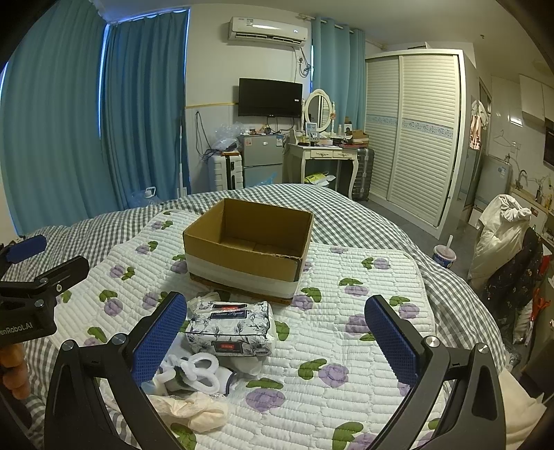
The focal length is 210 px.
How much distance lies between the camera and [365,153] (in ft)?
7.468

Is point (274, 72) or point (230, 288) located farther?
point (274, 72)

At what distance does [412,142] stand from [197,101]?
2343 mm

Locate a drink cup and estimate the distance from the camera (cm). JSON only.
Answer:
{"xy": [444, 256], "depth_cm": 55.6}

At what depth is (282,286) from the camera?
1.169ft

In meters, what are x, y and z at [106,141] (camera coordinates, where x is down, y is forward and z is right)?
(-0.932, 1.523, -1.743)

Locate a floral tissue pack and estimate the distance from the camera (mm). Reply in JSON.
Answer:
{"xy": [230, 327], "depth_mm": 255}

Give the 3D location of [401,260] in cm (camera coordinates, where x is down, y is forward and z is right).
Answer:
(7.1, 46.7, 31.3)

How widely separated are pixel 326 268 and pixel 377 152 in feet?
8.346

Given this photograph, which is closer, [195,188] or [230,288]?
[230,288]

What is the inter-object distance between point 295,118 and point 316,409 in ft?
8.360

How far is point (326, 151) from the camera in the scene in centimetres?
211.4

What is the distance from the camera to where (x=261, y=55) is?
1.746 m

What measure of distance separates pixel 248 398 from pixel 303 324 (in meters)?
0.160

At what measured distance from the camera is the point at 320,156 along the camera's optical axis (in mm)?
2112

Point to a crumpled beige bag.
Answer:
[194,410]

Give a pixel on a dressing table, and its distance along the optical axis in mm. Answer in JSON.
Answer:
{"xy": [329, 152], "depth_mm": 2128}

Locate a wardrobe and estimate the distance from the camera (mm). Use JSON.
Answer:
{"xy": [415, 138], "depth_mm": 1807}

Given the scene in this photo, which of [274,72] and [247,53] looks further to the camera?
[274,72]

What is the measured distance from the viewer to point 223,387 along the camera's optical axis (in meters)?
0.210

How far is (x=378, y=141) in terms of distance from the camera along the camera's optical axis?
2.353m

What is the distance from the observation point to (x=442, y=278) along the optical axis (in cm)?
38.6
